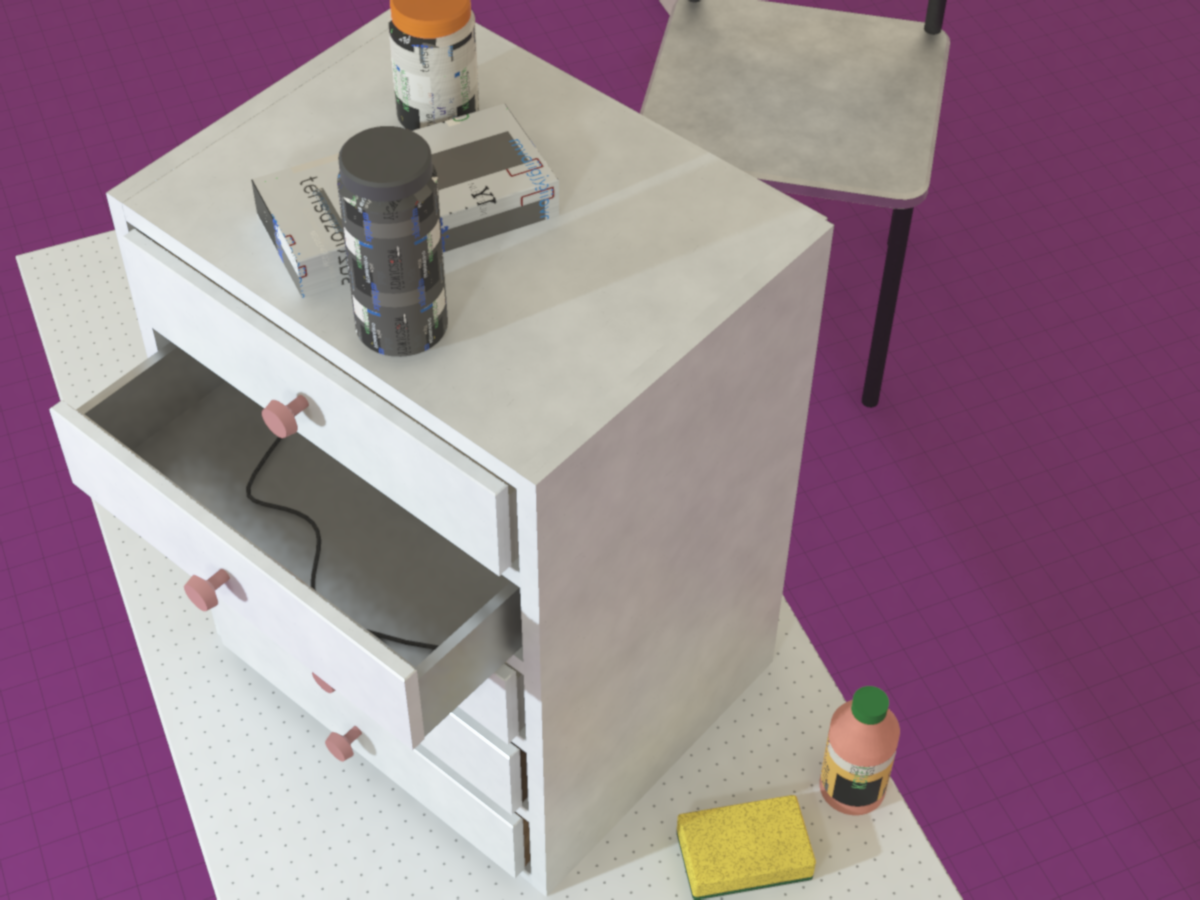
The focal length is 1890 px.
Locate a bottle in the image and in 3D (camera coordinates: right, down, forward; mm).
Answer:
(859, 753), at (217, 253, 1576)

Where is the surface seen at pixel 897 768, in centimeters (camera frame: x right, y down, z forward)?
(41.4, 44.3, 262.6)

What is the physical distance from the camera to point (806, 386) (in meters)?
1.46

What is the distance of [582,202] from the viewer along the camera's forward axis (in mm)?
1350

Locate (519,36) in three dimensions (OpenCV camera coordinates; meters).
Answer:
(-0.157, -0.807, 3.685)

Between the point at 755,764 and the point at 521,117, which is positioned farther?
the point at 755,764

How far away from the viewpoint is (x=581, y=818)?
1.56 metres

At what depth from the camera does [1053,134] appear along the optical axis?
350.9 centimetres

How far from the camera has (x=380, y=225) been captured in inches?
45.41

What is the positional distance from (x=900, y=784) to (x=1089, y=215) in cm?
124.7

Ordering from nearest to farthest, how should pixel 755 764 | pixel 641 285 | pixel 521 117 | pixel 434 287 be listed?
pixel 434 287 → pixel 641 285 → pixel 521 117 → pixel 755 764

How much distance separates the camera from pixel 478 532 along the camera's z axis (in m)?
1.25

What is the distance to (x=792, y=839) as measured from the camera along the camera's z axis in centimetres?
160.0

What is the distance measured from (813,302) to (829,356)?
177.0cm

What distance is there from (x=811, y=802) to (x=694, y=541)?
1.123 feet

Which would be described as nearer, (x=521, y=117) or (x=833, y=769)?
(x=521, y=117)

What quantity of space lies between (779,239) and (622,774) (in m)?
0.51

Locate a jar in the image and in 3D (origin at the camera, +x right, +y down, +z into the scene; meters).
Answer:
(393,240), at (-0.127, -0.129, 1.163)

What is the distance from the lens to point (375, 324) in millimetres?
1223
